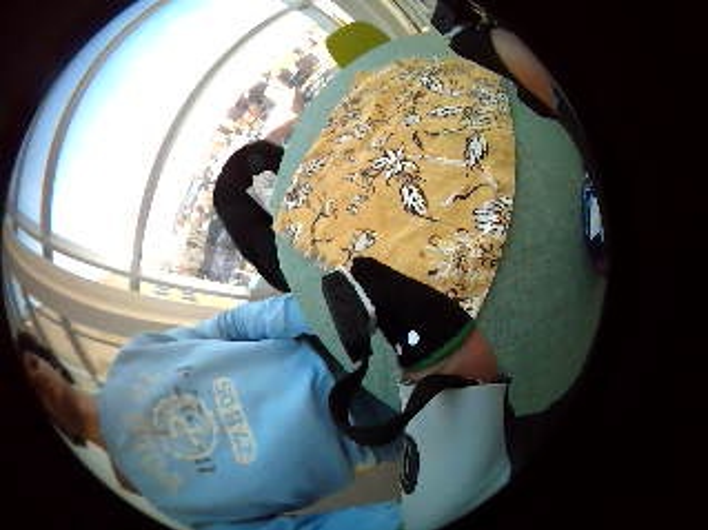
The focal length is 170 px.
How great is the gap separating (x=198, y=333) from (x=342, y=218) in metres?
0.417

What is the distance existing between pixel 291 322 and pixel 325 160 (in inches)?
12.80

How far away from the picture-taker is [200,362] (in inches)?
7.92

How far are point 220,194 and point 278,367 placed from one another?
0.675 m

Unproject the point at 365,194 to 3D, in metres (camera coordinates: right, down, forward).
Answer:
(0.018, -0.098, 0.231)

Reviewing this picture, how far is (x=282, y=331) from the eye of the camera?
0.325 meters

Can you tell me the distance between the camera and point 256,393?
19.6cm

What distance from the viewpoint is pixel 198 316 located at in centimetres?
94.3

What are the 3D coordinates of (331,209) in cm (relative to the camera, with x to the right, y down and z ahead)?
(-3.2, -8.6, 25.7)

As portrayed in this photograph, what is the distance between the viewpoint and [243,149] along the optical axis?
0.495 m

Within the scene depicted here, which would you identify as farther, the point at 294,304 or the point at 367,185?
the point at 294,304

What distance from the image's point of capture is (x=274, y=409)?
187mm

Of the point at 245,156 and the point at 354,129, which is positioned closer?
the point at 354,129

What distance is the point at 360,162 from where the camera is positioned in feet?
0.797

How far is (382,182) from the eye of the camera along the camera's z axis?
22.0cm

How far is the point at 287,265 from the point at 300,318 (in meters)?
0.109

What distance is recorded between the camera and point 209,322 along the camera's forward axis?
0.311 m

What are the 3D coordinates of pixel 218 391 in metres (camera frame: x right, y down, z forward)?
(-0.195, 0.207, 0.175)

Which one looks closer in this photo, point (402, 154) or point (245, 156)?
point (402, 154)

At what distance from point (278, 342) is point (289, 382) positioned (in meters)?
0.095

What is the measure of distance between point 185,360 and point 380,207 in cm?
42.8
